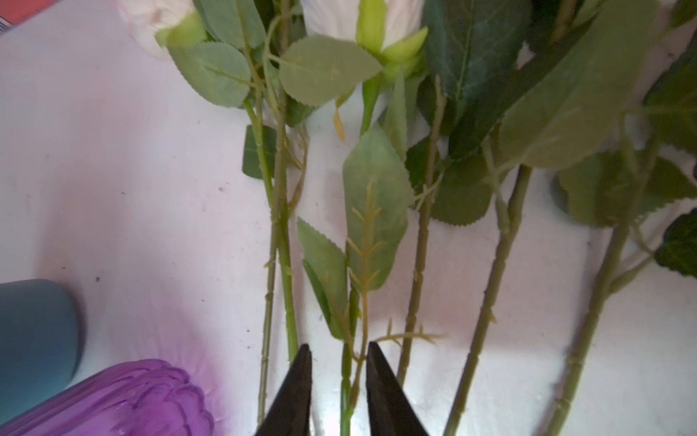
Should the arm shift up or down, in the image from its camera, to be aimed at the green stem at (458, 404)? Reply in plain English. In the picture, down.
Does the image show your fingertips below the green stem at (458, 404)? No.
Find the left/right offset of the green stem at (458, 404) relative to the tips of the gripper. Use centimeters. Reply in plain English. From here, 6.0 cm to the right.
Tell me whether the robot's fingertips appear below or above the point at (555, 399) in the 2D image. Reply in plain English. In the 2D image, the robot's fingertips are above the point at (555, 399).
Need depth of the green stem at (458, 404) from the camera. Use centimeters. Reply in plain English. Its depth is about 11.5 cm.
